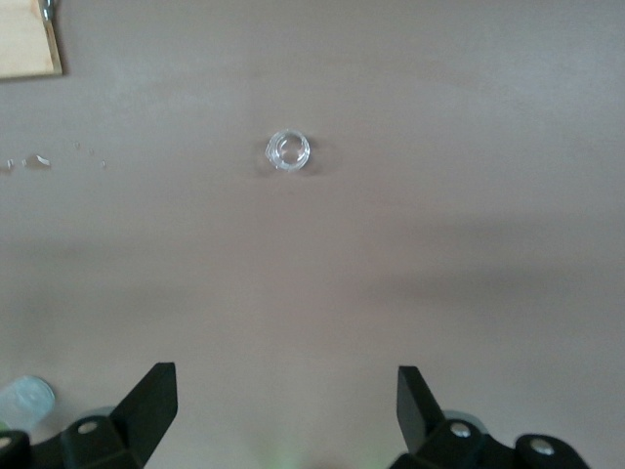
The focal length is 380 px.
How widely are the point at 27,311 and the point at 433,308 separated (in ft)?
1.971

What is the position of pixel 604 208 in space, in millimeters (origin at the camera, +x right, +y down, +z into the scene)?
(393, -37, 507)

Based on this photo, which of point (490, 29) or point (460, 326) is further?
point (460, 326)

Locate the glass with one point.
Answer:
[288,151]

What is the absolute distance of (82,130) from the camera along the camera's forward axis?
49.4cm

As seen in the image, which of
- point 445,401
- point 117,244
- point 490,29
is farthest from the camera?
point 445,401

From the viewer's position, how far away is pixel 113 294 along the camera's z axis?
55.1cm

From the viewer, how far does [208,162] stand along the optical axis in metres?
0.502

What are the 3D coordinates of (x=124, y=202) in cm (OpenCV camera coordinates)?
(-26.2, -4.6, 51.7)

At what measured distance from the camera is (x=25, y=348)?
57.5 centimetres

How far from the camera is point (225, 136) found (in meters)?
0.493

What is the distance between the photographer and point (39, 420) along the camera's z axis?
23.88 inches

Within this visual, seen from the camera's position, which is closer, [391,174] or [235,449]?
[391,174]

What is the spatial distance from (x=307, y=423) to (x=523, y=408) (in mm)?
341

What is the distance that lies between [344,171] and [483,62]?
0.218 meters

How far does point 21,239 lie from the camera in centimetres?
53.2

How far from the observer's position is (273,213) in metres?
0.517

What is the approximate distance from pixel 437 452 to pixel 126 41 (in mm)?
545
